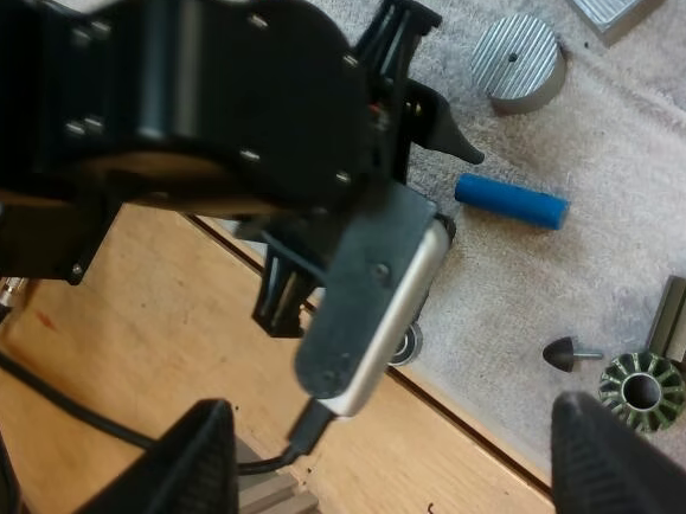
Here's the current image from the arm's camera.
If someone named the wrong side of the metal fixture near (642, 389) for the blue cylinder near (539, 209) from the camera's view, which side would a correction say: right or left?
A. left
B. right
A.
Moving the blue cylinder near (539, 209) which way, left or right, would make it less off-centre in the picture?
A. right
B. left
B.
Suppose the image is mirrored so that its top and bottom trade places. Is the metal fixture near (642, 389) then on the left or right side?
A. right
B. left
A.
